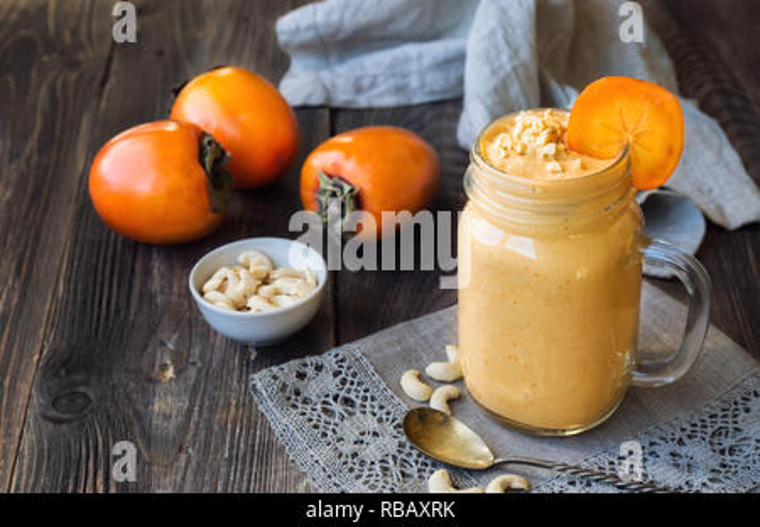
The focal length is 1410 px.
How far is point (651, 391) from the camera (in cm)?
66.1
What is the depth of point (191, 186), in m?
0.748
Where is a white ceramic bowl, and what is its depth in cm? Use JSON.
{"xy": [269, 318], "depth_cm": 67.5}
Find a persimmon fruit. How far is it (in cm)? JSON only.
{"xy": [161, 183], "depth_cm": 74.2}
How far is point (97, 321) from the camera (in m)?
0.719
